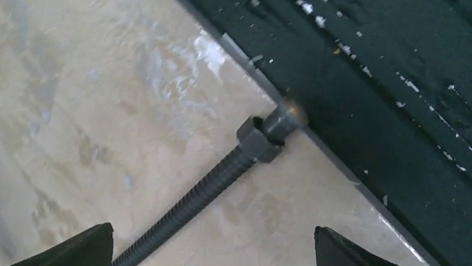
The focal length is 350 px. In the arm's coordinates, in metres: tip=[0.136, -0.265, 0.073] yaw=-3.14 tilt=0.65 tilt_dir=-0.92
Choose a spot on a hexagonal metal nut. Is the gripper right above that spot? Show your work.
Hexagonal metal nut: pixel (255, 145)
Spot straight below the gripper: (259, 188)
Error right in the picture ~ 0.003 m
Error up in the picture ~ 0.030 m
Picture right, in the arm's axes = (cos(yaw), sin(yaw)) = (cos(-3.14), sin(-3.14)) = (-1.000, -0.002)
Picture up, in the arm's axes = (-sin(yaw), cos(yaw)) = (0.002, -1.000)
Move = error right * picture right + error up * picture up = 0.003 * (-1.000, -0.002) + 0.030 * (0.002, -1.000) = (-0.003, -0.030) m
Goal = tip + move = (0.136, -0.265) + (-0.003, -0.030) = (0.133, -0.295) m
Length of the move = sqrt((-0.003)**2 + (-0.030)**2) = 0.030 m
Lined up (within 0.02 m)? 0.030 >= 0.02, so no
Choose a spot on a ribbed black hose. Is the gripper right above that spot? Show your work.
Ribbed black hose: pixel (236, 164)
Spot straight below the gripper: (259, 188)
Error right in the picture ~ -0.009 m
Error up in the picture ~ 0.018 m
Picture right, in the arm's axes = (cos(yaw), sin(yaw)) = (cos(-3.14), sin(-3.14)) = (-1.000, -0.002)
Picture up, in the arm's axes = (-sin(yaw), cos(yaw)) = (0.002, -1.000)
Move = error right * picture right + error up * picture up = -0.009 * (-1.000, -0.002) + 0.018 * (0.002, -1.000) = (0.009, -0.018) m
Goal = tip + move = (0.136, -0.265) + (0.009, -0.018) = (0.145, -0.283) m
Length of the move = sqrt(0.009**2 + (-0.018)**2) = 0.02012 m
Lined up (within 0.02 m)? 0.02012 >= 0.02, so no
